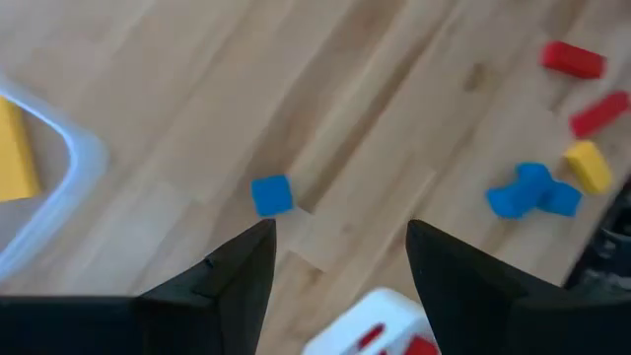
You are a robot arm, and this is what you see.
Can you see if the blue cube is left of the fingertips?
Yes
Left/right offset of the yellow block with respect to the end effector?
23.9 cm to the left.
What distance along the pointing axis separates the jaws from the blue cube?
About 16.5 cm.
